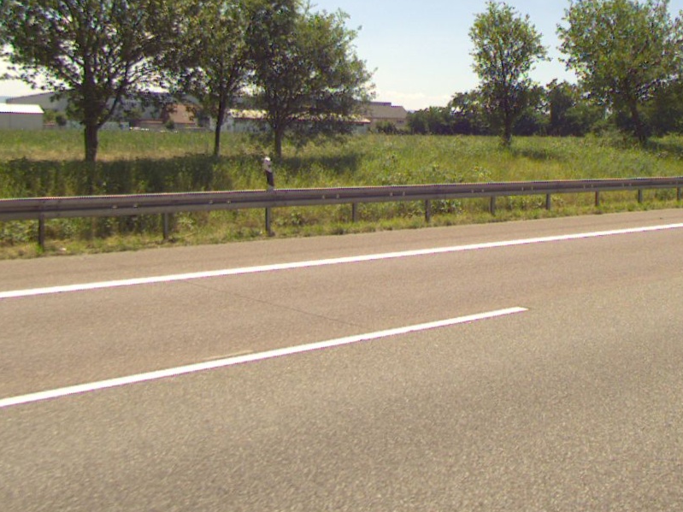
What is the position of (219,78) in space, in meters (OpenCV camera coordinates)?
(-3.02, -4.21, 20.73)

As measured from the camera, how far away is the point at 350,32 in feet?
76.8

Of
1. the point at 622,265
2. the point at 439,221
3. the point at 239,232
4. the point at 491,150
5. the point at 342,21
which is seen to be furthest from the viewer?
the point at 491,150

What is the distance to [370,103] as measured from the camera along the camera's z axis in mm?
22989

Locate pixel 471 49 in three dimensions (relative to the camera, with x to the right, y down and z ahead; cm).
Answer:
(455, -693, 2887)

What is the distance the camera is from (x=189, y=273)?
33.4 ft

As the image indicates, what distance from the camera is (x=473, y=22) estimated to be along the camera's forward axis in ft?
92.5

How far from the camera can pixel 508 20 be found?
94.0ft

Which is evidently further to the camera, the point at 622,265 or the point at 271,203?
the point at 271,203

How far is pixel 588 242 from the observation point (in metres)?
13.3

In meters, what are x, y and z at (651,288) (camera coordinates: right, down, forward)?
(3.30, 0.33, 8.99)

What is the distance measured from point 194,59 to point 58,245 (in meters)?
10.6

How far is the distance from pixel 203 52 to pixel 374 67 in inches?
237

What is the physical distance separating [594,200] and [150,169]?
493 inches

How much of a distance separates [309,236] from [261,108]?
8.85m

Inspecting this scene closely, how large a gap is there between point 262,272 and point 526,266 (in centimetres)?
330

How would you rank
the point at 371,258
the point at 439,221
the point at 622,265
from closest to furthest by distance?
the point at 622,265 < the point at 371,258 < the point at 439,221

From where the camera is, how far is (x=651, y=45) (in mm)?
32713

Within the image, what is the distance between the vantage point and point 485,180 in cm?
2218

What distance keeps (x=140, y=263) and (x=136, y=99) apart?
9604 mm

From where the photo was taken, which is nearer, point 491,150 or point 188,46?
point 188,46

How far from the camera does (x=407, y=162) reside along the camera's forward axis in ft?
71.0
